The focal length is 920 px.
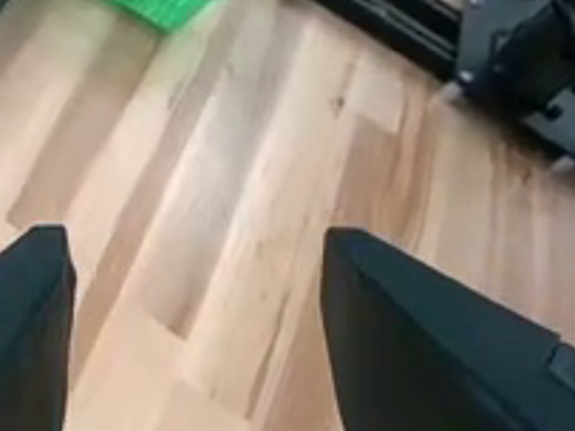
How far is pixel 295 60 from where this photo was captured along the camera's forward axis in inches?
25.96

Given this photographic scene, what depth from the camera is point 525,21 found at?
2.400 ft

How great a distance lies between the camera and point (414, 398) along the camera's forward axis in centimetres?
8.7

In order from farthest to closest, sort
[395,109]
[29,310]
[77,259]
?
[395,109] → [77,259] → [29,310]

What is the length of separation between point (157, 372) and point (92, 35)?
22.4 cm

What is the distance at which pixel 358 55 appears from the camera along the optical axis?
70.3 centimetres

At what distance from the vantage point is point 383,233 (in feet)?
2.007

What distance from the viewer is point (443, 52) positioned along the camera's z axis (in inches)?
29.02

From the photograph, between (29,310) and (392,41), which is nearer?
(29,310)

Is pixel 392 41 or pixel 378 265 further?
pixel 392 41

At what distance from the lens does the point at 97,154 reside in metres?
0.519

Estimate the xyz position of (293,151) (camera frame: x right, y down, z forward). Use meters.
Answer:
(0.002, -0.042, 0.607)

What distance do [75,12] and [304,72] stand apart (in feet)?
0.572

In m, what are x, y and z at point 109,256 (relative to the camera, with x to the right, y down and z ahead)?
(-0.096, 0.022, 0.488)

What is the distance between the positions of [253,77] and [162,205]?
0.469ft

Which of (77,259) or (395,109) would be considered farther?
(395,109)

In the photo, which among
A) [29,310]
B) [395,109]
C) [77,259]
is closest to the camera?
[29,310]

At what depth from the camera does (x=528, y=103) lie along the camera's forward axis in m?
0.748

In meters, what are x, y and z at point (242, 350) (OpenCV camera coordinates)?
(-0.026, 0.071, 0.503)

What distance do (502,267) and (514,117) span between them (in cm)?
14.4

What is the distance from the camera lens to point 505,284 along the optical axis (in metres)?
0.648

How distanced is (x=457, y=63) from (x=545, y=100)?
0.248ft

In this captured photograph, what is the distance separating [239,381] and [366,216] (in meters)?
0.165
